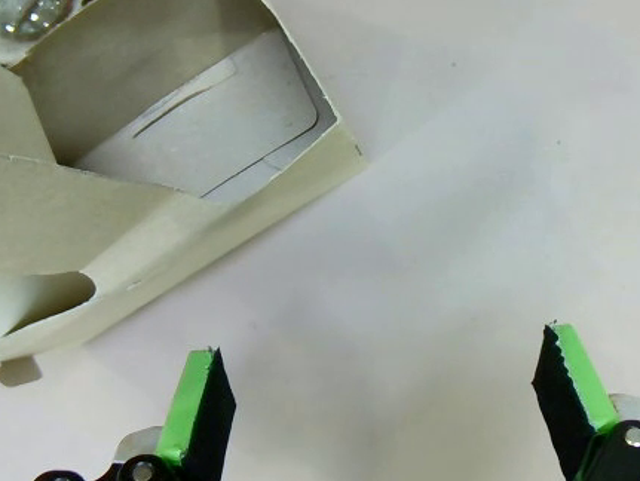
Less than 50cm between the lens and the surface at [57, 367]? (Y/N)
Y
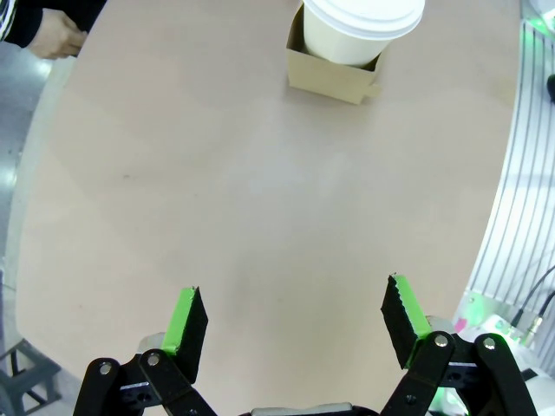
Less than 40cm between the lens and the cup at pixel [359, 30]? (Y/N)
Y
